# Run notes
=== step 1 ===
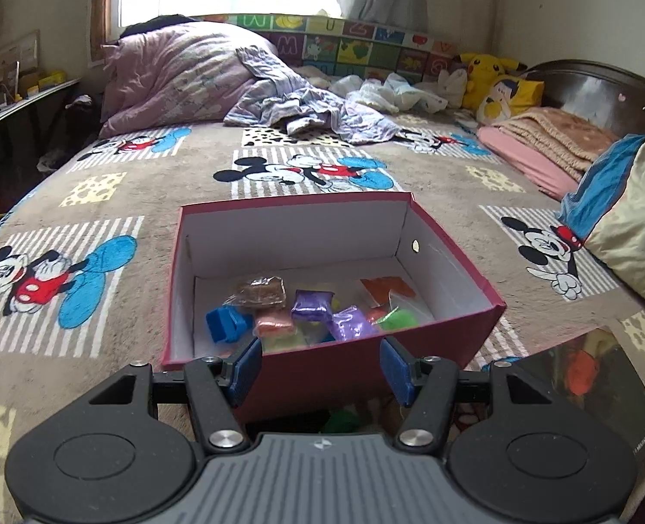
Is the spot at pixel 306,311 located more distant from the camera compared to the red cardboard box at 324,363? yes
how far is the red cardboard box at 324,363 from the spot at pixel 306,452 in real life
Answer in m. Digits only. 0.156
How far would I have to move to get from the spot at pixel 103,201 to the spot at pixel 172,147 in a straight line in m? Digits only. 0.299
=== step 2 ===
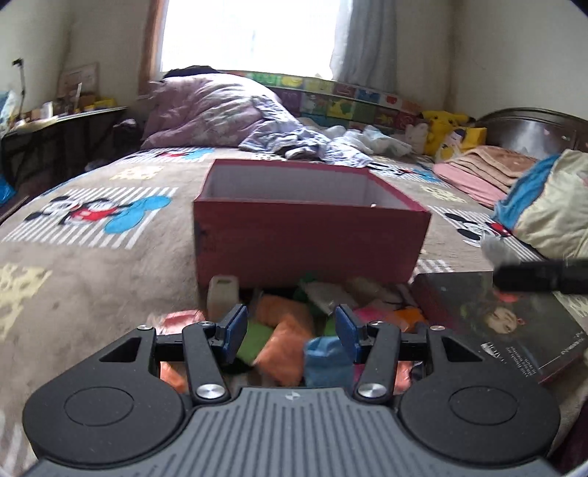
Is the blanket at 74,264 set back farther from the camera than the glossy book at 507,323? yes
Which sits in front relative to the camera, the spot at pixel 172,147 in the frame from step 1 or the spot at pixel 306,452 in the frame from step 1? spot at pixel 306,452 in the frame from step 1
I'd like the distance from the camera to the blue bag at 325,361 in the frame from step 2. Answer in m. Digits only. 0.201
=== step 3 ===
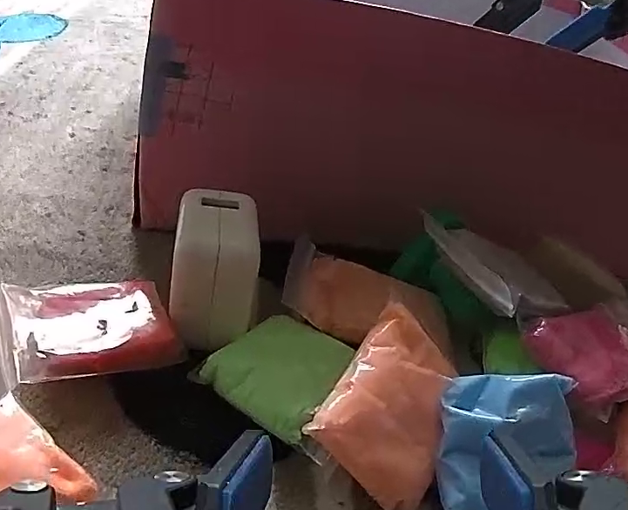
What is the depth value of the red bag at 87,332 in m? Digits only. 0.193
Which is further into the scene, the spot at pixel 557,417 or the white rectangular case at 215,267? white rectangular case at 215,267
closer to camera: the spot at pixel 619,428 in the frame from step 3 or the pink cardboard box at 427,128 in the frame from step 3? spot at pixel 619,428 in the frame from step 3
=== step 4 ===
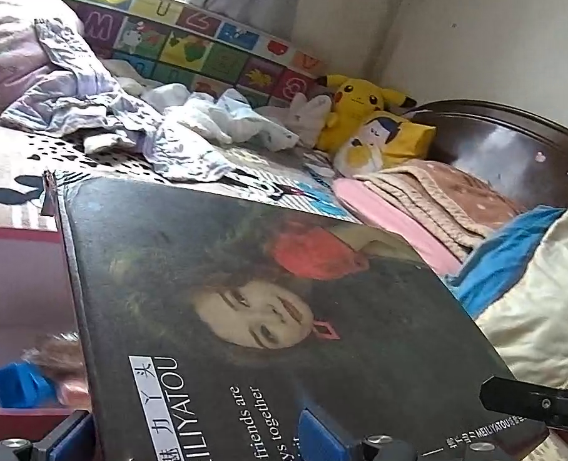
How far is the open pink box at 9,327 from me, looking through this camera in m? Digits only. 0.366
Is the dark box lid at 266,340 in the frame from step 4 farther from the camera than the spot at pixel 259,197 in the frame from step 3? no
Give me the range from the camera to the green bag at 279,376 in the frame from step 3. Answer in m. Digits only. 0.199
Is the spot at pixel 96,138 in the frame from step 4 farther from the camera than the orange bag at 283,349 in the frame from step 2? yes
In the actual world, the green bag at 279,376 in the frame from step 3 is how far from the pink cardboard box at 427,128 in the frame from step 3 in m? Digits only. 0.115
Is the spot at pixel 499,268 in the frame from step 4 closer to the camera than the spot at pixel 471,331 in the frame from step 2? no
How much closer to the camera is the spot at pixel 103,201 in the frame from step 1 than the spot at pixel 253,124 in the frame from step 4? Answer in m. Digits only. 0.965
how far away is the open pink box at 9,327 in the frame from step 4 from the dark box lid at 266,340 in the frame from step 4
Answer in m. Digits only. 0.321
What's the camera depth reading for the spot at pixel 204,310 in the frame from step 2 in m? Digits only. 0.269
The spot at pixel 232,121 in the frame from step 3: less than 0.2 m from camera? no
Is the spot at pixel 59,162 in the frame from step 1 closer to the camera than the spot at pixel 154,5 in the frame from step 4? yes
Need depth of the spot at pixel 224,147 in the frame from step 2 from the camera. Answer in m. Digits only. 1.124
